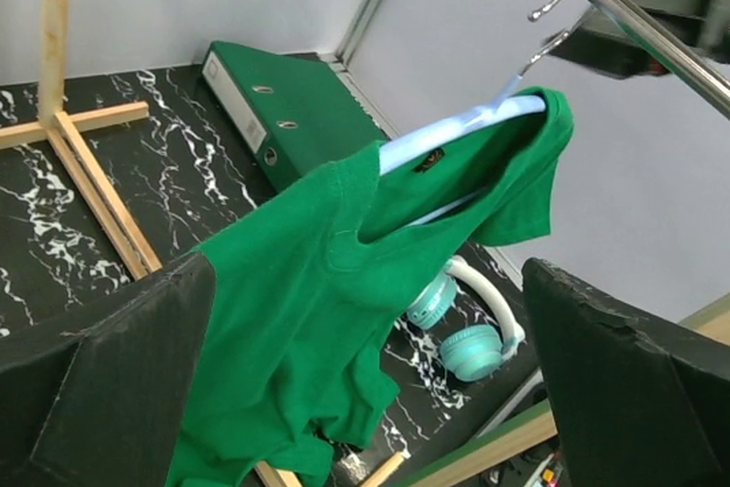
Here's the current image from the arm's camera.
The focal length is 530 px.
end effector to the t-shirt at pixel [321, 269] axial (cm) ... 5.4
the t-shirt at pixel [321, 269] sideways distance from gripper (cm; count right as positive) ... -2.4
